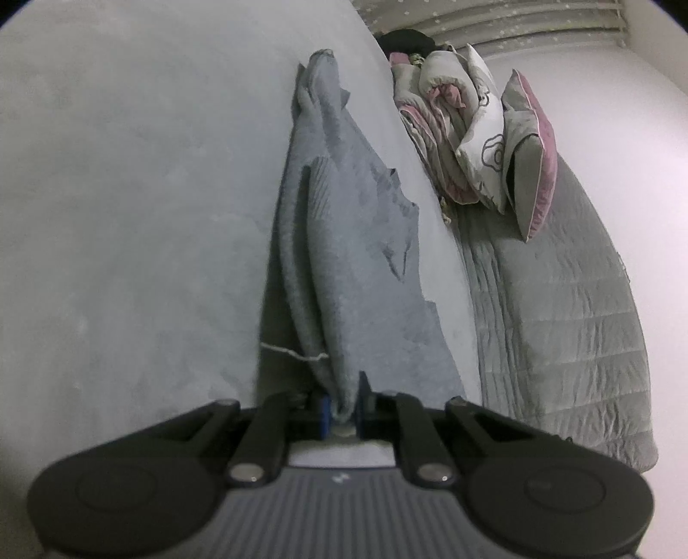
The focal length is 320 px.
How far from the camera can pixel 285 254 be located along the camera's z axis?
15.2 centimetres

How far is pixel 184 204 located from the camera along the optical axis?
0.371 ft

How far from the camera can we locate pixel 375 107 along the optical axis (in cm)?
51.6

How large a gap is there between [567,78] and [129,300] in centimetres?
255.5

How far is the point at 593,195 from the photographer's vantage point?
1.048m

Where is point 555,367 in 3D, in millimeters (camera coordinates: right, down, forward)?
(637, 196, 781)

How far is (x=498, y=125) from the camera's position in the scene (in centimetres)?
85.2

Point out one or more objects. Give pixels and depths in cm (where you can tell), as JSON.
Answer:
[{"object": "quilted grey cover", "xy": [559, 323], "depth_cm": 83.5}, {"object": "pale grey bed sheet", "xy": [128, 193], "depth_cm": 8.9}, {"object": "grey-blue garment", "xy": [344, 257]}]

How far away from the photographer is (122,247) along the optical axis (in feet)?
0.281

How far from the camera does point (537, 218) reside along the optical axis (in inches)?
35.65

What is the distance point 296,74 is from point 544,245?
106.8 cm

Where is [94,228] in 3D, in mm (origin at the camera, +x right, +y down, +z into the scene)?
(-77, -23, 76)

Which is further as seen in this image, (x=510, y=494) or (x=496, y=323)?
(x=496, y=323)

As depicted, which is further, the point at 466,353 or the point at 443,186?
the point at 443,186

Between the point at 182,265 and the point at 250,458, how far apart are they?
76 millimetres

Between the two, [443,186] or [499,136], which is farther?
[443,186]

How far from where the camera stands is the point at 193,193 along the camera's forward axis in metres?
0.118

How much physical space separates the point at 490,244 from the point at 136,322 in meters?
1.134
